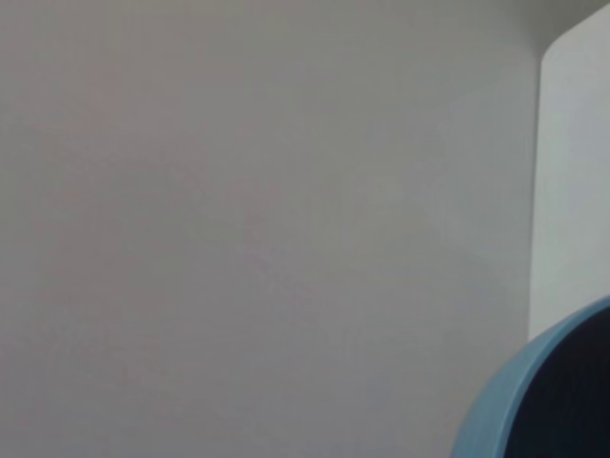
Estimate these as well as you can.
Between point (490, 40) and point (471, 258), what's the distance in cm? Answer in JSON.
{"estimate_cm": 23.3}

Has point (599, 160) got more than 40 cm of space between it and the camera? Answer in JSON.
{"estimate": true}

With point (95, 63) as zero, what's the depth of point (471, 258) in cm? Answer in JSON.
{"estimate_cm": 14.7}

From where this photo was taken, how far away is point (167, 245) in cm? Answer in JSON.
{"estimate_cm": 33.1}

